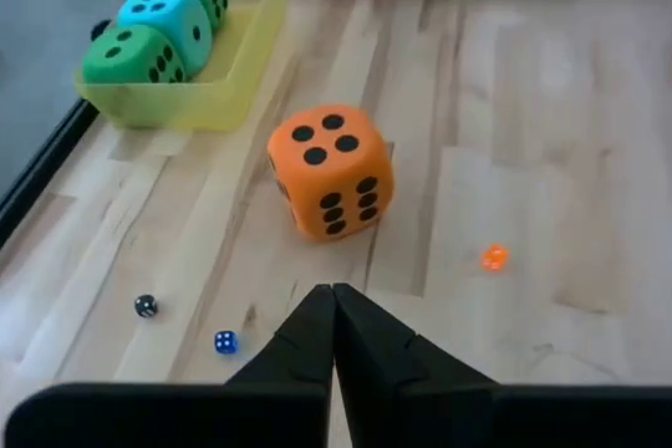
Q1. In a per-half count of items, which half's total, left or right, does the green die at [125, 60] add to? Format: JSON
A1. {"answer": "left"}

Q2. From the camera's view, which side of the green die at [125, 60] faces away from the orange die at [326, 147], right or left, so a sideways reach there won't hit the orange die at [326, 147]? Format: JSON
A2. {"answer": "left"}

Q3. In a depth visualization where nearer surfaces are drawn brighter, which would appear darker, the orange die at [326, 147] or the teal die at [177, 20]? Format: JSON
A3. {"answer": "the teal die"}

